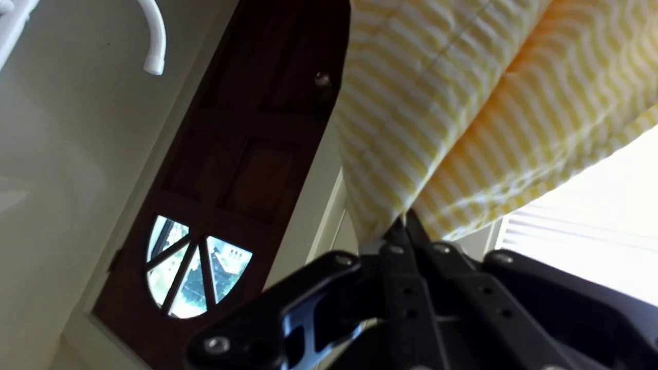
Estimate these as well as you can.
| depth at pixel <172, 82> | 1695 mm |
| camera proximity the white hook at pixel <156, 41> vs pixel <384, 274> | Pixel <384, 274> |
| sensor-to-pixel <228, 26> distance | 1772 mm |
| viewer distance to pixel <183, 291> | 1319 mm |
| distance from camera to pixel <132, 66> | 1547 mm |
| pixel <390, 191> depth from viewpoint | 162 mm |
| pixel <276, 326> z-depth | 92 mm |
